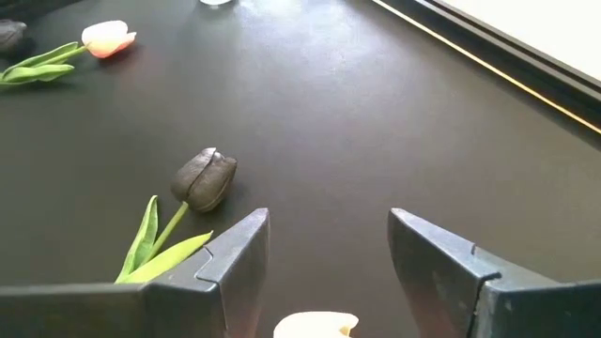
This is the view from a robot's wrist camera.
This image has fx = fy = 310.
- farther item, point x=177, y=127 vs point x=323, y=229: point x=177, y=127
- farther item, point x=98, y=41 vs point x=574, y=275: point x=98, y=41
- point x=297, y=254 depth value (millimetres): 200
